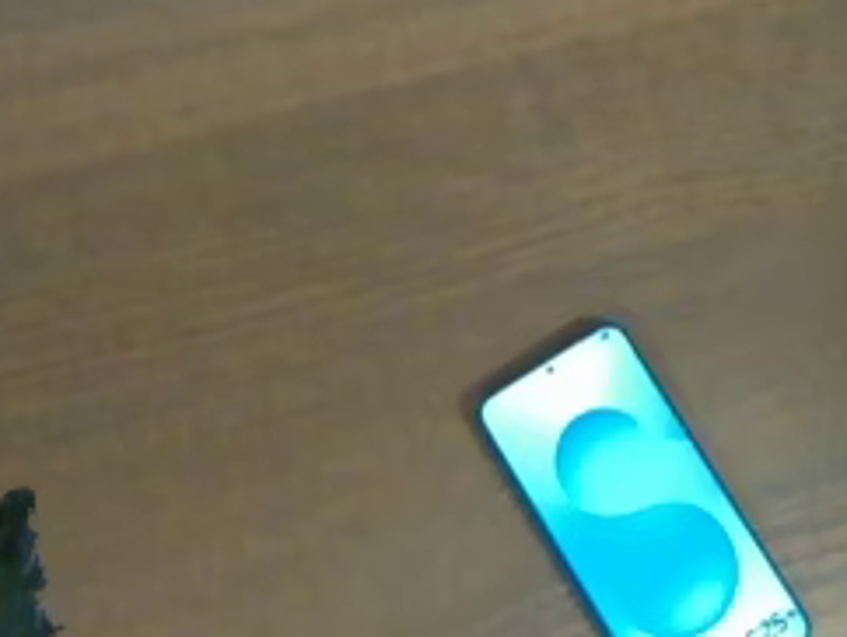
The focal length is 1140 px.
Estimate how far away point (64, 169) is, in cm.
49.4
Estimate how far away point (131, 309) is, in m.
0.482
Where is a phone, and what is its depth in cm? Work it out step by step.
Location: (701, 617)
Endpoints: (571, 572), (715, 479)
Span in pixels = √((715 - 571)² + (572 - 479)²) = 171 px
True span ≈ 7.3 cm
Depth = focal length · true span / span in pixels = 1140 · 7.3 / 171 = 48.7 cm
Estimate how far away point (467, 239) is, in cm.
51.3
